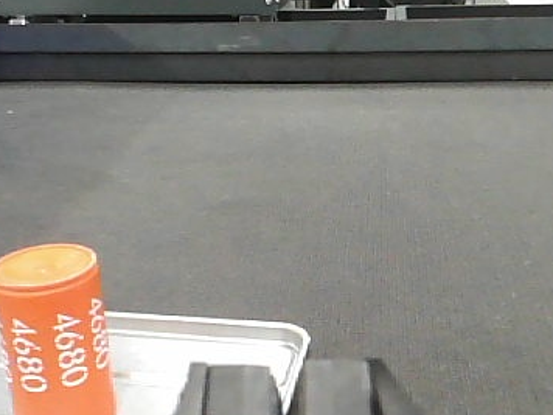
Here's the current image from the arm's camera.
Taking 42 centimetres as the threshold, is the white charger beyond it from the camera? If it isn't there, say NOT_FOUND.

NOT_FOUND

